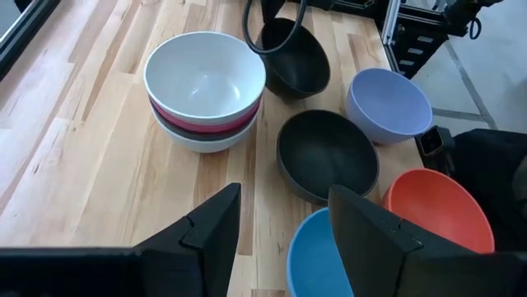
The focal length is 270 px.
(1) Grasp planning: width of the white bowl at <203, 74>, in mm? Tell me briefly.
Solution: 150 mm or so.
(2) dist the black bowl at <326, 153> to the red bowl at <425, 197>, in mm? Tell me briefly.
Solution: roughly 170 mm
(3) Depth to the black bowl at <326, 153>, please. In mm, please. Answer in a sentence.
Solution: I'd say 439 mm.
